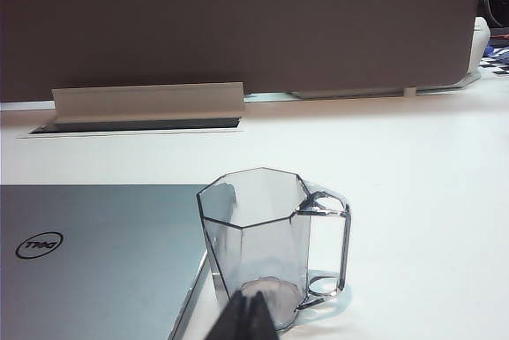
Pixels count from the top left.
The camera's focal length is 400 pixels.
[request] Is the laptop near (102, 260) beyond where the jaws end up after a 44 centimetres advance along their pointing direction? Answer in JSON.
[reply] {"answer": false}
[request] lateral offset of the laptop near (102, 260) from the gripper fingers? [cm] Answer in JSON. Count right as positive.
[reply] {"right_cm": -15.7}
